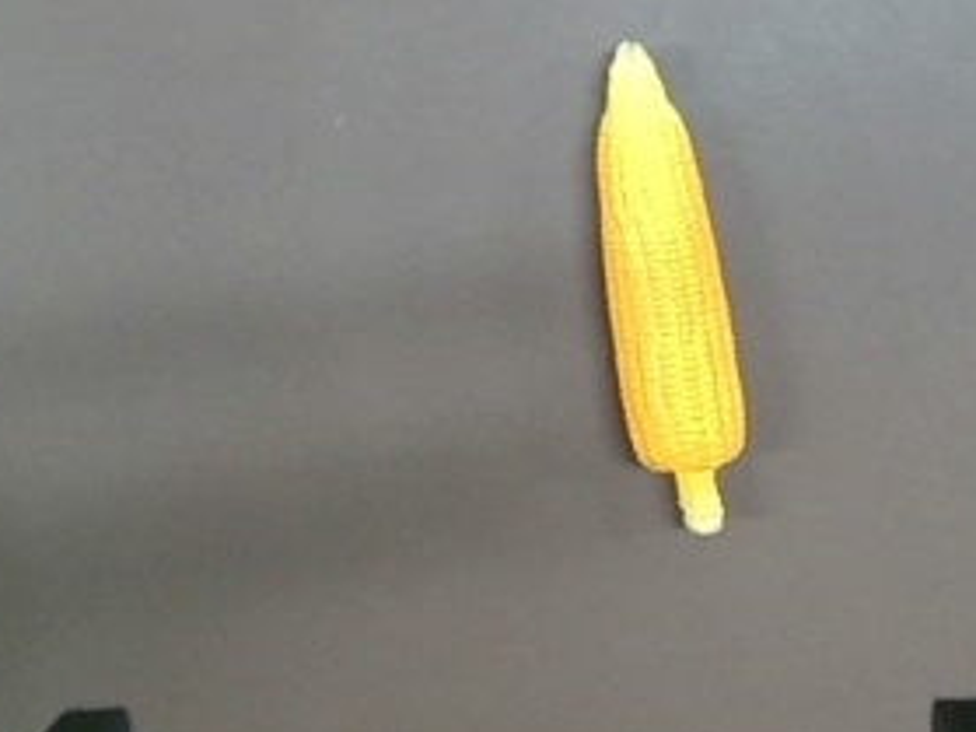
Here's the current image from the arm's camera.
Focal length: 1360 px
| the corn real width | 46 millimetres. |
| the corn actual length | 209 millimetres. |
| depth of the corn | 548 millimetres. |
